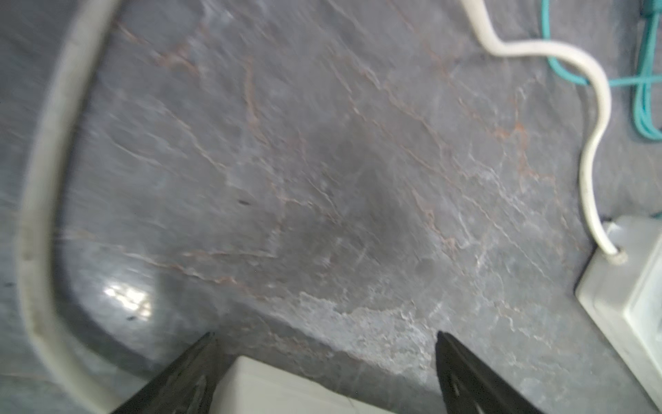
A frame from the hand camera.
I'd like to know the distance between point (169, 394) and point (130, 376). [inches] About 1.6in apart.
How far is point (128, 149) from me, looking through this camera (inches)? 3.2in from the camera.
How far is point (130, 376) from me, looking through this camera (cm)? That's 8.9cm.
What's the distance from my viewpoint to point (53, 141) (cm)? Looks like 7.4cm.
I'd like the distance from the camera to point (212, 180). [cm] Point (212, 180) sits about 9.1cm away.
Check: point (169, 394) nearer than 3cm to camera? No.
